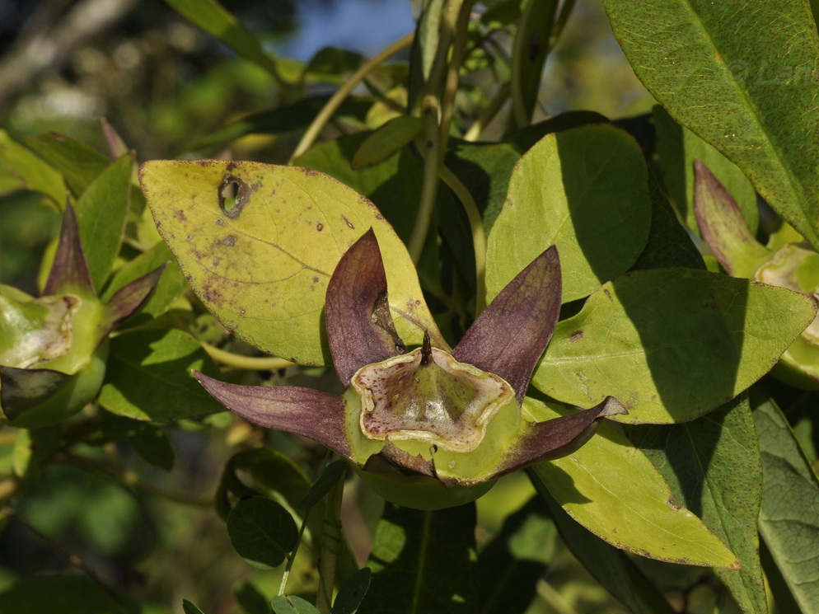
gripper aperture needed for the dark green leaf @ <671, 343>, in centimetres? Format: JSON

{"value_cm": 2.1}

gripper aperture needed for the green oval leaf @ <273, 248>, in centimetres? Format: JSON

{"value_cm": 2.4}

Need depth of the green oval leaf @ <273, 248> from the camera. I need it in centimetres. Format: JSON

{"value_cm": 17.6}

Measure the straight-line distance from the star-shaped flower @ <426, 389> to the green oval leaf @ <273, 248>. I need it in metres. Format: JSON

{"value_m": 0.029}

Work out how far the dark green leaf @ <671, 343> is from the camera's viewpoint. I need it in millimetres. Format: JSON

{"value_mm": 173}

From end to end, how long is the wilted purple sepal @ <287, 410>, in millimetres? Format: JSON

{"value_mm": 20}

